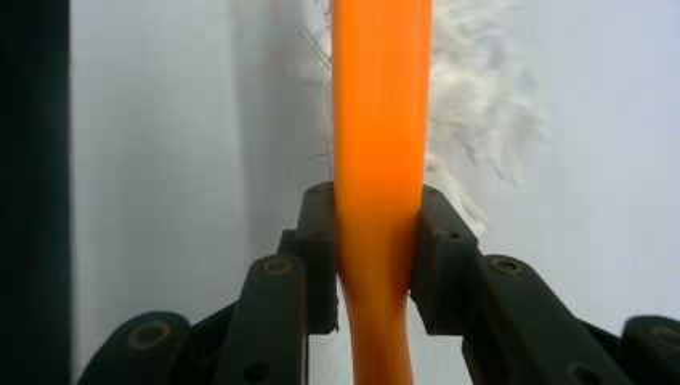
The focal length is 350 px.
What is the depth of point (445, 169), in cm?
19.8
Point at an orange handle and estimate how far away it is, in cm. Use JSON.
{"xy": [380, 28], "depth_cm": 7.6}
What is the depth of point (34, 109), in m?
0.17
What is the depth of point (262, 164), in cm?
18.4
